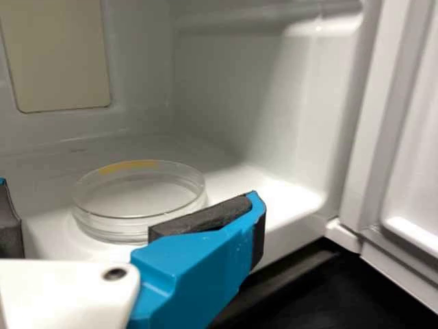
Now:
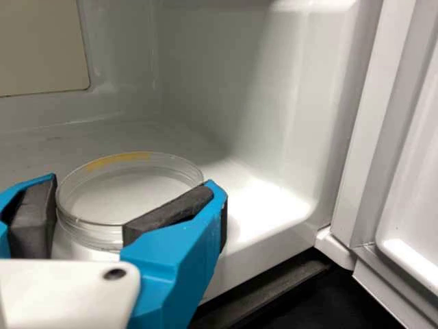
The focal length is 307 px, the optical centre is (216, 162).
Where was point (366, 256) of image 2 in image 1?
[372, 236]
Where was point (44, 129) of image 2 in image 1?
[67, 142]
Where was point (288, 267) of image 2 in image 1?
[303, 254]
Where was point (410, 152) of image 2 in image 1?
[405, 145]
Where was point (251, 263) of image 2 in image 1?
[274, 246]
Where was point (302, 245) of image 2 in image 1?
[313, 235]
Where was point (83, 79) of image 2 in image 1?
[106, 97]
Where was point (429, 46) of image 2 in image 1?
[416, 62]
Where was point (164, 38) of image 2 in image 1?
[178, 61]
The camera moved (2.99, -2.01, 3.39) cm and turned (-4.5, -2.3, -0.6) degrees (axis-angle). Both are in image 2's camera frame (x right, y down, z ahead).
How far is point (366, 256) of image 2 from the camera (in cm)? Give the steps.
Same point in image 1: (372, 236)
Lens distortion: small
Corrected for the turn = (372, 236) rotated by (4.5, 2.3, 0.6) degrees = (385, 214)
Shift in y = 214 − 256 = -42 px
Pixels from centre = 214 − 162 = 52 px
Depth = (focal length × move down − pixels from centre × move ahead) ÷ shift = (307 × (-2.01) − 52 × 3.39) ÷ (-42) = (-617.07 − 176.28) ÷ (-42) = -793.35 ÷ (-42) = 18.9 cm
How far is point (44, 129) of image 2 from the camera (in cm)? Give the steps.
Same point in image 1: (67, 142)
Lens distortion: small
Corrected for the turn = (67, 142) rotated by (4.5, 2.3, 0.6) degrees = (81, 117)
Shift in x = 81 − 44 = 37 px
Pixels from centre = 81 − 216 = -135 px
Depth = (focal length × move right − pixels from centre × move ahead) ÷ shift = (307 × 2.99 − (-135) × 3.39) ÷ 37 = (917.93 − (-457.65)) ÷ 37 = 1375.58 ÷ 37 = 37.2 cm
